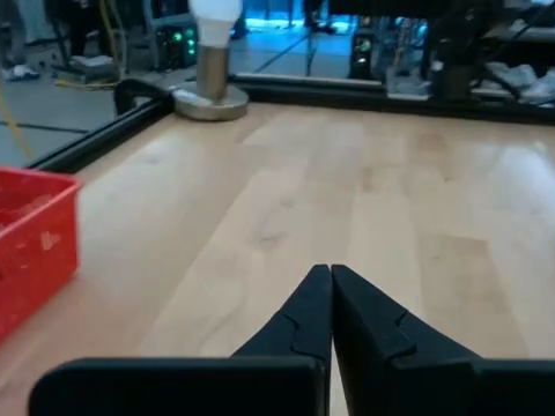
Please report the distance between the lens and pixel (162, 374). 3.5 centimeters
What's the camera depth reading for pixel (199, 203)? 30.0 centimeters
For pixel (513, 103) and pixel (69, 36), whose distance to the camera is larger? pixel (69, 36)
